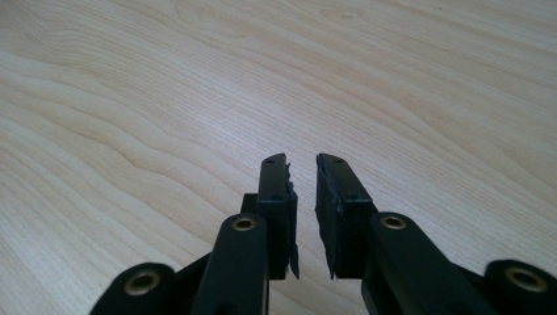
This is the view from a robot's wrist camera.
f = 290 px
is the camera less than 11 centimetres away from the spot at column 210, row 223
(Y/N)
N.
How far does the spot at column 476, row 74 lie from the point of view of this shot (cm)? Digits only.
19.5
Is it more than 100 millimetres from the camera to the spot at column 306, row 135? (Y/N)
Y.
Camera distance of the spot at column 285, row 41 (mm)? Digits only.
218
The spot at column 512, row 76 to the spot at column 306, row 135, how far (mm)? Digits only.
150
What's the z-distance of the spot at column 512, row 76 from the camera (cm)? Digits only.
19.3
